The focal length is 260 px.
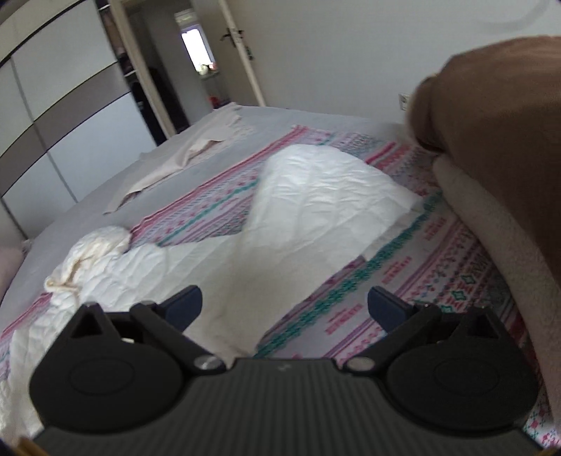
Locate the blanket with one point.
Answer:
[403, 267]

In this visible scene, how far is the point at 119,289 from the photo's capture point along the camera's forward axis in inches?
11.67

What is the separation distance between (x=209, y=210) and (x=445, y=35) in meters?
1.06

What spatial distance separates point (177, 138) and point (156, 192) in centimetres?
60.5

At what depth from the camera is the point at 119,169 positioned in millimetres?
1801

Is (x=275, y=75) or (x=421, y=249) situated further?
(x=275, y=75)

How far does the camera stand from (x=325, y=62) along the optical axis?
49.56 inches

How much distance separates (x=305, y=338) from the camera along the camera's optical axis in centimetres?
21.5

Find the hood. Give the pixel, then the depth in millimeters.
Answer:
(91,256), 386 millimeters

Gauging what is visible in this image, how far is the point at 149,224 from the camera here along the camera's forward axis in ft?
1.72

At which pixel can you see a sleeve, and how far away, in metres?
(323, 189), 0.273 metres

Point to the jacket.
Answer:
(217, 260)

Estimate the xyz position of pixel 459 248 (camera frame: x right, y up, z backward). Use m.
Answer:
(0.178, -0.022, -0.221)

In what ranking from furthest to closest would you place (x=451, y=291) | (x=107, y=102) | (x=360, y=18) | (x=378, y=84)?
(x=107, y=102) > (x=378, y=84) > (x=360, y=18) > (x=451, y=291)

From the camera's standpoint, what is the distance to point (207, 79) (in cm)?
380.1

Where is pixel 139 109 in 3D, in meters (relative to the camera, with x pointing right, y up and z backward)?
(-1.161, 0.942, -1.704)

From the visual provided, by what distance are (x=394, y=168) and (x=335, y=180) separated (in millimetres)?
144

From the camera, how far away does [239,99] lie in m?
2.29

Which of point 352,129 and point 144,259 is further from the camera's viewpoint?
point 352,129

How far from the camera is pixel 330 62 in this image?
4.029 ft

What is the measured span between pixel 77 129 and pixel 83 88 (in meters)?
0.34
